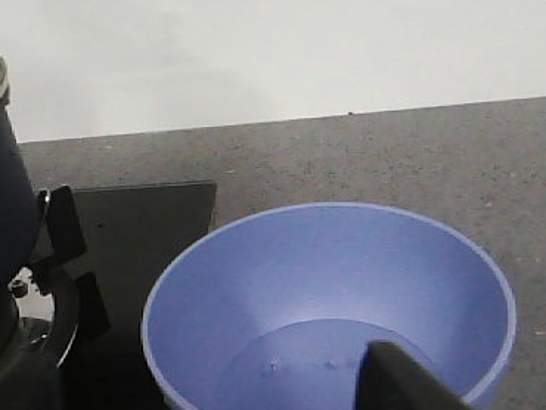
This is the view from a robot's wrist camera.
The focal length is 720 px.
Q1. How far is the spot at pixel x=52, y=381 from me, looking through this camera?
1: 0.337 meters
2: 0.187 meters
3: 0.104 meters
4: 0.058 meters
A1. 3

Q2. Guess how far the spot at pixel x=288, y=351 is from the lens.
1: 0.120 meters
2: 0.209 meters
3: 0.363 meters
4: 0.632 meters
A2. 3

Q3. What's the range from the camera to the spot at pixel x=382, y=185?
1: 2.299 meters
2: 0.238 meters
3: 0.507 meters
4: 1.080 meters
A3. 3

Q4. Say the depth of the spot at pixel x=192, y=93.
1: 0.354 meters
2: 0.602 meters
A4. 2

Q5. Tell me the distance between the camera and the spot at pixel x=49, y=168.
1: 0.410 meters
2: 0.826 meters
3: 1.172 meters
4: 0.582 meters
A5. 4

